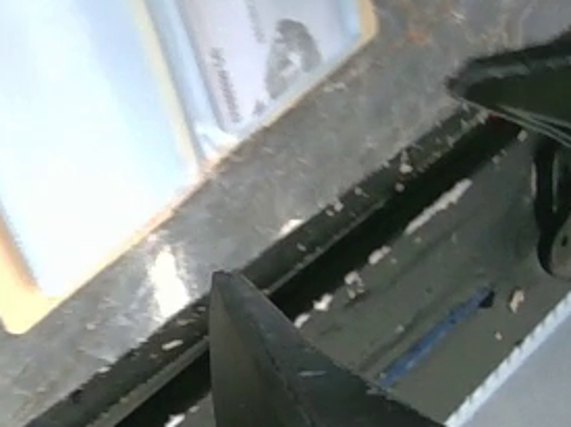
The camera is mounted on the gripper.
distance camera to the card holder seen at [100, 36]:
21.8 cm.
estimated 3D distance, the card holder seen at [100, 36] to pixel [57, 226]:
5.0 cm.
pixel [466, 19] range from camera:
35.9 cm.
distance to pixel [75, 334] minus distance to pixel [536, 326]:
-23.1 cm.
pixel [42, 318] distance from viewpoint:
24.0 cm.
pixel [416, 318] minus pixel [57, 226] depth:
16.4 cm.
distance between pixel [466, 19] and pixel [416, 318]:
12.3 cm.
